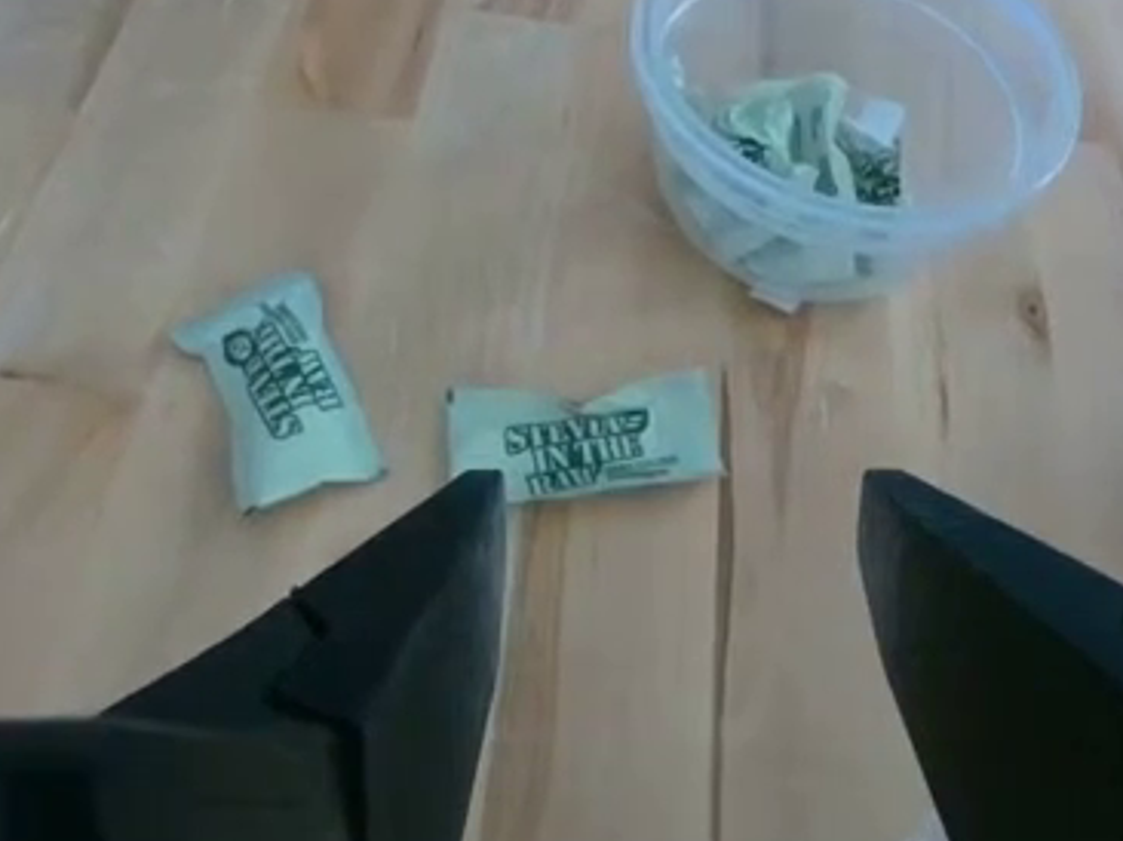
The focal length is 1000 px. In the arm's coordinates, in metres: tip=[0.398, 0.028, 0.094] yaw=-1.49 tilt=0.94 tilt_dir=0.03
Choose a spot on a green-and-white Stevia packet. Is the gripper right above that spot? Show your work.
Green-and-white Stevia packet: pixel (299, 431)
Where the gripper would land: (627, 738)
Gap right in the picture ≈ -0.071 m
Gap up in the picture ≈ 0.059 m
Picture right, in the arm's axes = (cos(yaw), sin(yaw)) = (cos(-1.49), sin(-1.49)) = (0.081, -0.997)
Picture up, in the arm's axes = (-sin(yaw), cos(yaw)) = (0.997, 0.081)
Move = gap right * picture right + gap up * picture up = -0.071 * (0.081, -0.997) + 0.059 * (0.997, 0.081) = (0.053, 0.076) m
Target = tip + move = (0.398, 0.028) + (0.053, 0.076) = (0.451, 0.104) m
Distance to move = sqrt(0.053^2 + 0.076^2) = 0.093 m
Lined up (within 0.02 m)? 0.093 >= 0.02, so no
